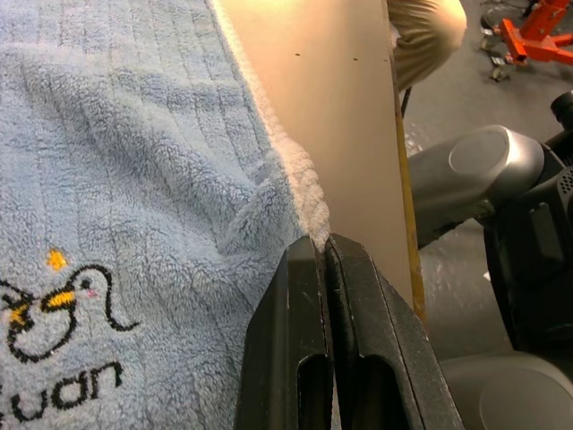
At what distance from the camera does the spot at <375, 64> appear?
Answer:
218mm
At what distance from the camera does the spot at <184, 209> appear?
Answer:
121mm
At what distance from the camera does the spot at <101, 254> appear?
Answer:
108mm
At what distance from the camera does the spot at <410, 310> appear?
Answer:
70mm
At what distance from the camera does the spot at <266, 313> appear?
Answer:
70mm
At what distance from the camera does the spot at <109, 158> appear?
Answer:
125mm
